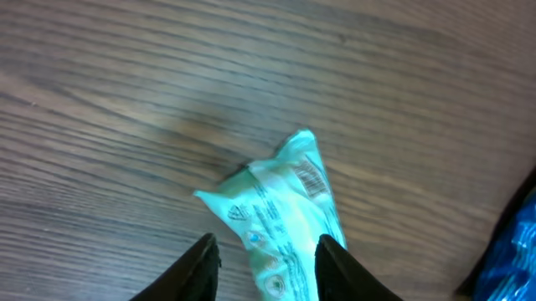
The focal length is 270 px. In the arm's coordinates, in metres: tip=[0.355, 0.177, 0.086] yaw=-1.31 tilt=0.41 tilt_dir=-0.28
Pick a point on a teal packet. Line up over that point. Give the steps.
Teal packet: pixel (272, 203)
Spot straight below the gripper: (243, 205)
Error right in the image ≈ 0.016 m
Error up in the image ≈ 0.001 m
Image right, in the arm's axes = (cos(yaw), sin(yaw)) = (cos(-1.31), sin(-1.31)) = (0.258, -0.966)
Image up, in the arm's axes = (-sin(yaw), cos(yaw)) = (0.966, 0.258)
Move = error right × image right + error up × image up = 0.016 × (0.258, -0.966) + 0.001 × (0.966, 0.258) = (0.005, -0.015) m
Target = tip + move = (0.355, 0.177) + (0.005, -0.015) = (0.360, 0.162) m
Distance to move = √(0.005² + (-0.015)²) = 0.016 m
Lined up already (within 0.02 m)? 0.016 < 0.02, so yes
